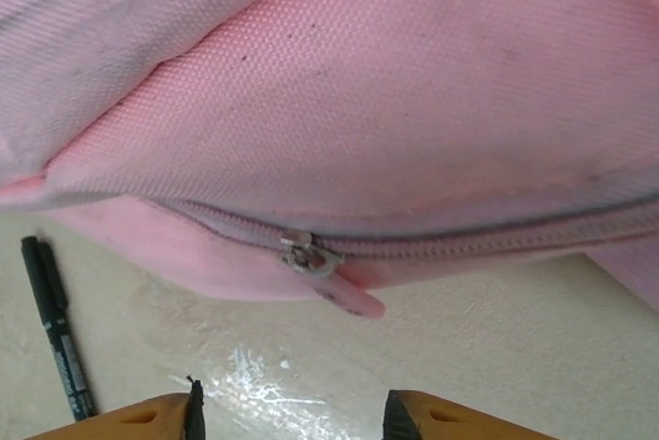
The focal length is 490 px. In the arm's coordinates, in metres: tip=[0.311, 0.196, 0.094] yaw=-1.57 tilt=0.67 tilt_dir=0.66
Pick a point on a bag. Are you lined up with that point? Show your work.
Bag: at (394, 91)
Going straight down, the gripper lands at: (400, 346)
Offset right in the image ≈ 0.023 m
Offset up in the image ≈ 0.056 m
Image right, in the arm's axes = (cos(yaw), sin(yaw)) = (cos(-1.57), sin(-1.57)) = (0.001, -1.000)
Image up, in the arm's axes = (-sin(yaw), cos(yaw)) = (1.000, 0.001)
Move = offset right · image right + offset up · image up = 0.023 · (0.001, -1.000) + 0.056 · (1.000, 0.001) = (0.056, -0.023) m
Goal = tip + move = (0.311, 0.196) + (0.056, -0.023) = (0.367, 0.173) m
Length of the move = √(0.056² + (-0.023)²) = 0.061 m
Lined up (within 0.02 m)? 0.061 ≥ 0.02, so no
